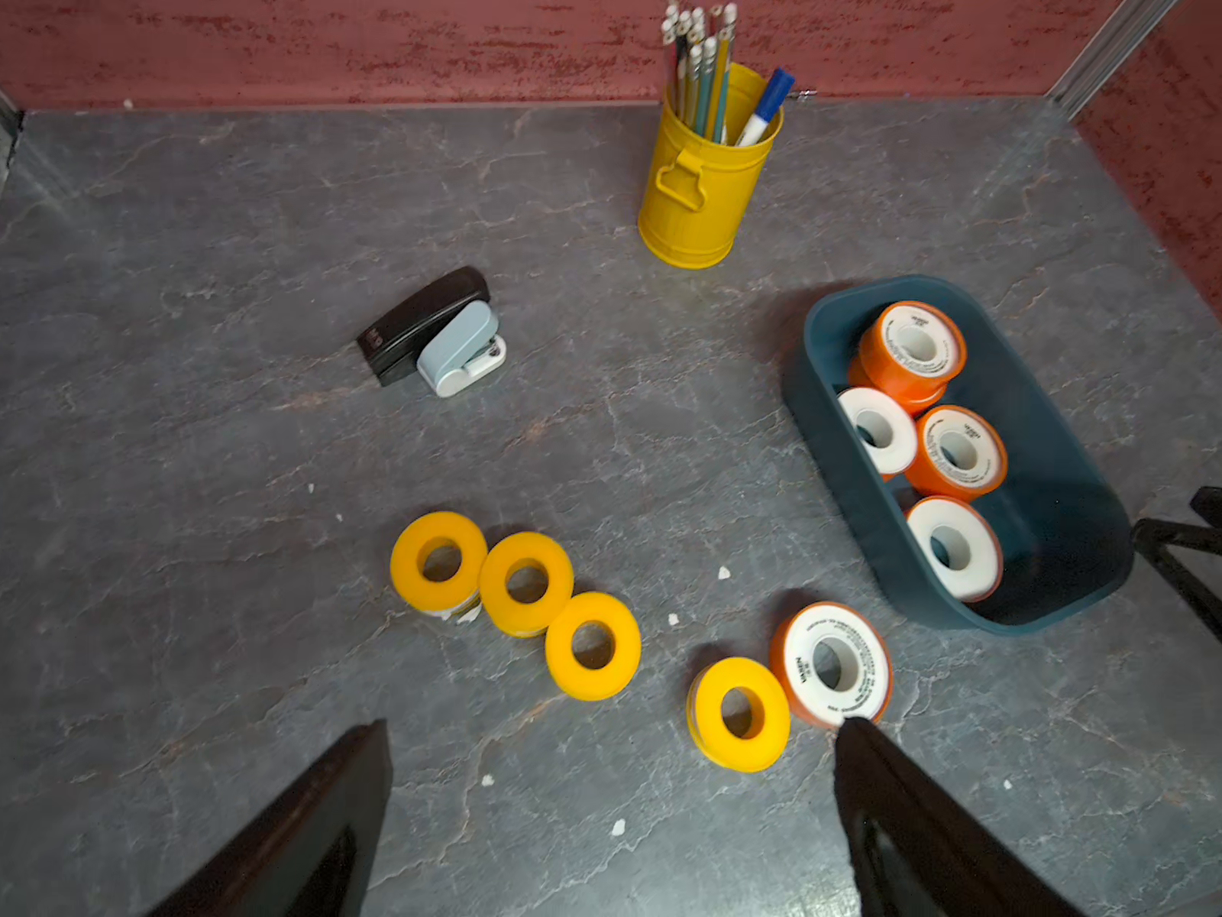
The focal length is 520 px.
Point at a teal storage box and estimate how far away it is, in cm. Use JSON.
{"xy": [1054, 513], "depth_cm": 38.0}
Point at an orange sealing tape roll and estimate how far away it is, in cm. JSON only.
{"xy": [958, 466], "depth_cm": 41.6}
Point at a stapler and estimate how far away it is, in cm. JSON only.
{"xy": [433, 335], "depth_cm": 37.6}
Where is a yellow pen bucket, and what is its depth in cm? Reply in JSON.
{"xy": [703, 176], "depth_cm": 38.6}
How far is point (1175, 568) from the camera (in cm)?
27.3
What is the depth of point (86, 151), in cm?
43.8
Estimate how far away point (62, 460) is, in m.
0.337
